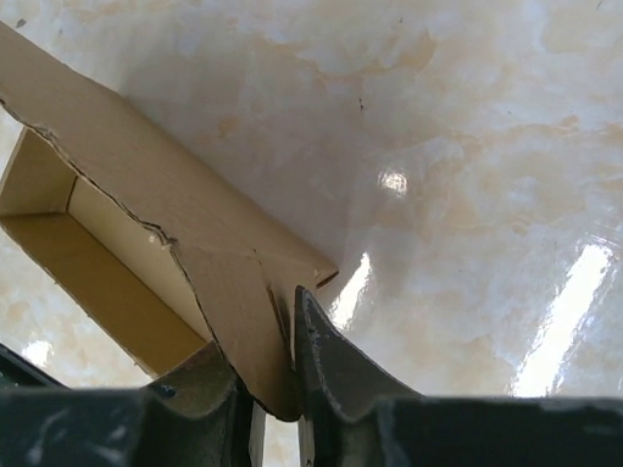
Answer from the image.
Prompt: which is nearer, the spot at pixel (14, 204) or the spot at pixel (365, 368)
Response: Of the spot at pixel (14, 204) and the spot at pixel (365, 368), nearest the camera position is the spot at pixel (365, 368).

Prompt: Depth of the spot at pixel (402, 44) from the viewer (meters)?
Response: From where the picture was taken, the spot at pixel (402, 44) is about 0.242 m away.

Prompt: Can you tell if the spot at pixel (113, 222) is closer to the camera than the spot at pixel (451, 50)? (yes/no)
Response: No.

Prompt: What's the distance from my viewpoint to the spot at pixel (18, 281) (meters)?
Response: The range from the camera to the spot at pixel (18, 281) is 0.335 m.

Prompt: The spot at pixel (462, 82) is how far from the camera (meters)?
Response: Seen from the camera, the spot at pixel (462, 82) lies at a depth of 0.235 m.

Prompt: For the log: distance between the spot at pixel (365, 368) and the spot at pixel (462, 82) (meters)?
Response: The vector from the spot at pixel (365, 368) to the spot at pixel (462, 82) has a length of 0.189 m.

